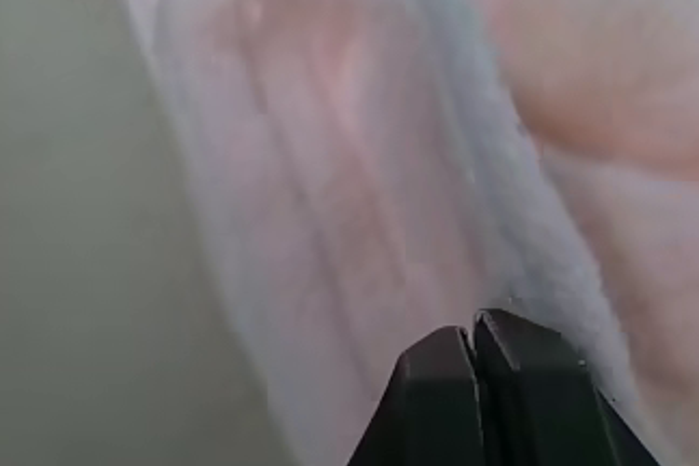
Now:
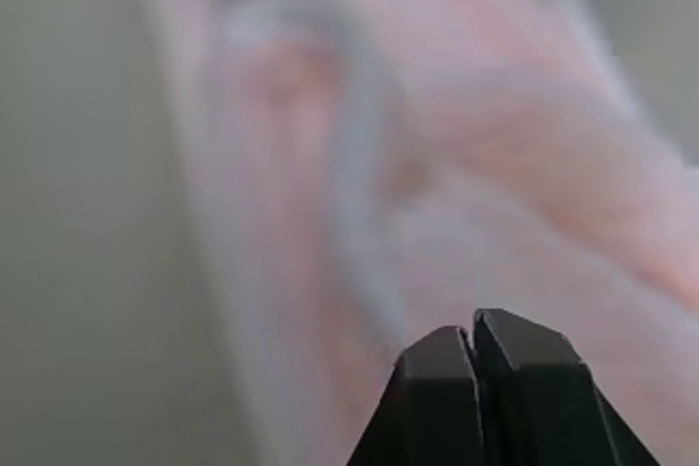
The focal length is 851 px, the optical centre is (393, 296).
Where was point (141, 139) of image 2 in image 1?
[125, 124]
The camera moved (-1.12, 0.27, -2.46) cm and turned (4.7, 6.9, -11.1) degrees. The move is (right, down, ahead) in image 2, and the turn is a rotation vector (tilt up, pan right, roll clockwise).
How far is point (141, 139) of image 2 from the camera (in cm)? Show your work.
In image 1: (125, 124)
Lens distortion: small
With the camera's turn undone = (125, 124) rotated by (-4.7, -6.9, 11.1) degrees = (47, 130)
Parallax in x = 47 - 141 = -94 px
Pixels from centre = 47 - 393 = -346 px
Depth = (focal length × move right - pixels from centre × move ahead) / parallax = (851 × (-1.12) - (-346) × (-2.46)) / (-94) = (-953.12 - 851.16) / (-94) = -1804.28 / (-94) = 19.2 cm
